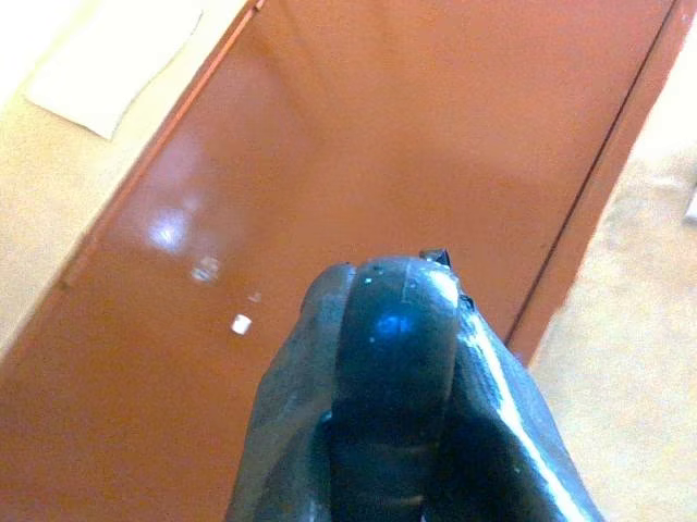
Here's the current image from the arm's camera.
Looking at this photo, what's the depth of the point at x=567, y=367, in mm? Around 681 millimetres.
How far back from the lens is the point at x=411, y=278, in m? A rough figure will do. Maybe 0.06 metres.
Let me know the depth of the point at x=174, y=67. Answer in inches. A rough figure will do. Somewhere near 38 inches.
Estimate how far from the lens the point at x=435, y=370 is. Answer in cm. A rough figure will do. It's about 6 centimetres away.
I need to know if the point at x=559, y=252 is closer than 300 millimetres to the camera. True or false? false
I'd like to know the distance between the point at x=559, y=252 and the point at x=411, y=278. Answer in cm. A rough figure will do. Roughly 71 centimetres.
